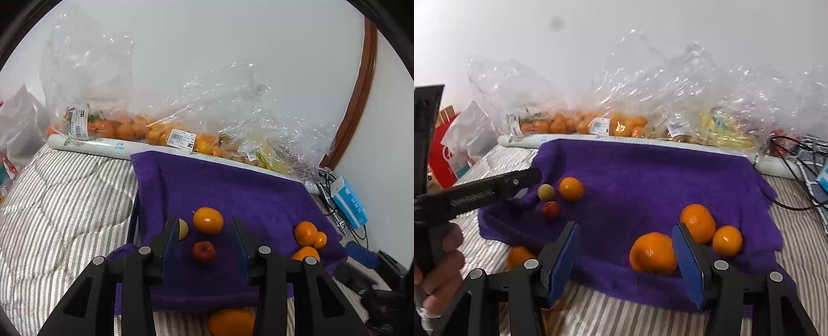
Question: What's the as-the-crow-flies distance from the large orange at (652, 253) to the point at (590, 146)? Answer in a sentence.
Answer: Taking depth into account, the large orange at (652, 253) and the point at (590, 146) are 22.9 cm apart.

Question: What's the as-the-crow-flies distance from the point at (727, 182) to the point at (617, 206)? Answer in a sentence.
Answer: Taking depth into account, the point at (727, 182) and the point at (617, 206) are 16.0 cm apart.

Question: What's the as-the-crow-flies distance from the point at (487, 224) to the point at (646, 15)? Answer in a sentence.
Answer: Taking depth into account, the point at (487, 224) and the point at (646, 15) are 48.6 cm apart.

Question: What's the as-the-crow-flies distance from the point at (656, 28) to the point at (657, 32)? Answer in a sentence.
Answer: Taking depth into account, the point at (656, 28) and the point at (657, 32) are 0.8 cm apart.

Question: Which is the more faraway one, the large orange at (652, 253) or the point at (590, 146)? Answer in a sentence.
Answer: Of the large orange at (652, 253) and the point at (590, 146), the one farther from the camera is the point at (590, 146).

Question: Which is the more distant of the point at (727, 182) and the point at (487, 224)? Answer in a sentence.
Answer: Looking at the point at (727, 182) and the point at (487, 224), the one further back is the point at (727, 182).

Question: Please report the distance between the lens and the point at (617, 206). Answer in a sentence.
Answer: The point at (617, 206) is at a depth of 25.1 cm.

